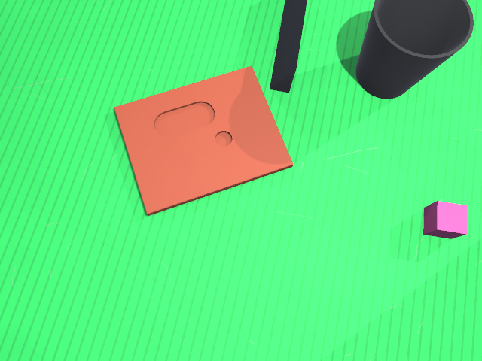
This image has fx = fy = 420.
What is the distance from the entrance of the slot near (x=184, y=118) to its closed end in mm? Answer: about 3 millimetres
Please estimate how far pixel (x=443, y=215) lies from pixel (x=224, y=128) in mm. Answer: about 219 millimetres
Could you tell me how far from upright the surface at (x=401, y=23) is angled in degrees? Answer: about 8°
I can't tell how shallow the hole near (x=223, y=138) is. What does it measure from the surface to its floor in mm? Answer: about 4 millimetres
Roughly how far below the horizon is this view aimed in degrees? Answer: about 73°
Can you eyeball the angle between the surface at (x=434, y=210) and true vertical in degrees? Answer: about 2°
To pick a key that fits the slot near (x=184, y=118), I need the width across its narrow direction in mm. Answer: about 28 millimetres
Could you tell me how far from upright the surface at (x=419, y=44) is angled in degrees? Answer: about 8°
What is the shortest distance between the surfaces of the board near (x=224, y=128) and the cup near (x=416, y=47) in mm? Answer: about 101 millimetres
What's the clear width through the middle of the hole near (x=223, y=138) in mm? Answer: about 17 millimetres
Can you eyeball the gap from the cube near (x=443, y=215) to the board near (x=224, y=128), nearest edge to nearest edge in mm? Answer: about 133 millimetres
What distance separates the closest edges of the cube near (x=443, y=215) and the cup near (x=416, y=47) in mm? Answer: about 114 millimetres
